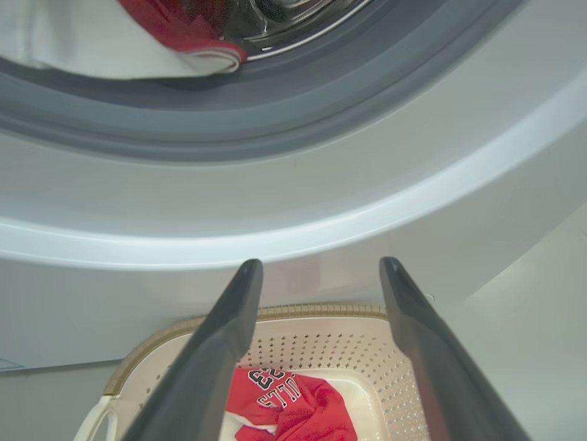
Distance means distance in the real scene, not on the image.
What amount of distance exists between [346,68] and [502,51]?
7.8cm

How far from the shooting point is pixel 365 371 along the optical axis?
0.274 m

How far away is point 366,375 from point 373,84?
251 millimetres

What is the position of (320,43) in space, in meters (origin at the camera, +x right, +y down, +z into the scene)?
(0.013, -0.083, 0.142)

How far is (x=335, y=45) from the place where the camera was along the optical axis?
5.62 inches

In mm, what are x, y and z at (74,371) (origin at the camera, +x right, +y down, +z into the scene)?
(-190, 130, 258)

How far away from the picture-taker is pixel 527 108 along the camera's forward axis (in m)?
0.155

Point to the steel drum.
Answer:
(291, 11)

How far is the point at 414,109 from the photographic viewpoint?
6.35 inches

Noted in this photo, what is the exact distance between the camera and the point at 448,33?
5.38 inches

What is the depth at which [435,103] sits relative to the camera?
0.521ft

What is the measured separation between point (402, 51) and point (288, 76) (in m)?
0.057

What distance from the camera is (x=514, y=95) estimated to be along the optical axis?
0.152 metres

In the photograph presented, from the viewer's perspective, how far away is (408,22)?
0.134 metres

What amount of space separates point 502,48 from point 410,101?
4.9cm
